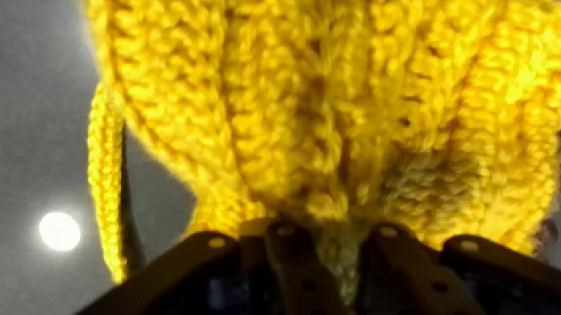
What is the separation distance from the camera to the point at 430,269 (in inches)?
4.26

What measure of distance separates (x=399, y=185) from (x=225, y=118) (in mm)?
56

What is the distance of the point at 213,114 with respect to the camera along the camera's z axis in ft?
0.427

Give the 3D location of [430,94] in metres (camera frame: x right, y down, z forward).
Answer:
(0.042, -0.018, 0.144)

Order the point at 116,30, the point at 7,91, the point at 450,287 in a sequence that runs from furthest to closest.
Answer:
the point at 7,91 > the point at 116,30 > the point at 450,287

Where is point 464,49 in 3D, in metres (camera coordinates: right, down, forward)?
(0.050, -0.030, 0.142)

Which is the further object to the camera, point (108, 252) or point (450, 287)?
point (108, 252)

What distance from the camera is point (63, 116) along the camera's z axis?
201 millimetres

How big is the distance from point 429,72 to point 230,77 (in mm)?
55

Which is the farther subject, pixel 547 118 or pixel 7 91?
pixel 7 91

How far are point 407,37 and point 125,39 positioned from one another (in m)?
0.076

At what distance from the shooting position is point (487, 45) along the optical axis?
145 mm

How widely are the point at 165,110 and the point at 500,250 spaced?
0.091 m

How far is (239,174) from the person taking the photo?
0.444 ft

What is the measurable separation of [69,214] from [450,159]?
0.164 meters

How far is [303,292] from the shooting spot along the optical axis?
9.6 centimetres

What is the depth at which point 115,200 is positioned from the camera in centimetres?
20.6

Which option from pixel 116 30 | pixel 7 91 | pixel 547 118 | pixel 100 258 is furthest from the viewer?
pixel 100 258

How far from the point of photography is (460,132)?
5.88 inches

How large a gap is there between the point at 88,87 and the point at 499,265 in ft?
0.523

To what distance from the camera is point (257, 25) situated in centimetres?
13.0

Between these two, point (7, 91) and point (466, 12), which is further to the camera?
point (7, 91)

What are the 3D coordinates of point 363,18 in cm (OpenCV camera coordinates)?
(2.2, -3.7, 13.5)
